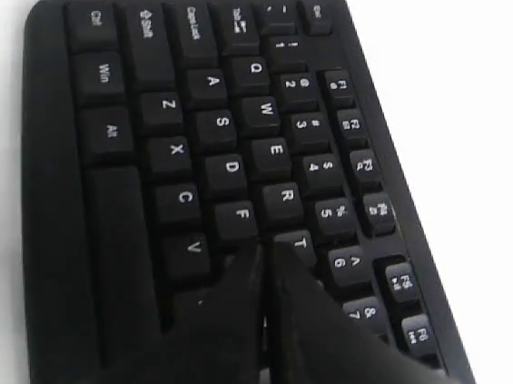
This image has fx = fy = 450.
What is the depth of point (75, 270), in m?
0.146
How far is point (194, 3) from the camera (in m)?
0.192
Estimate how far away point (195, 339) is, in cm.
6.9
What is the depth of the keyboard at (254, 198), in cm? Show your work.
Actual span: about 14.6 cm
Endpoints: (23, 203), (410, 195)
Apparent span = sqrt((410 - 23)^2 + (203 - 195)^2) = 387 px
Depth = focal length * actual span / apparent span = 450 * 14.6 / 387 = 17.0 cm
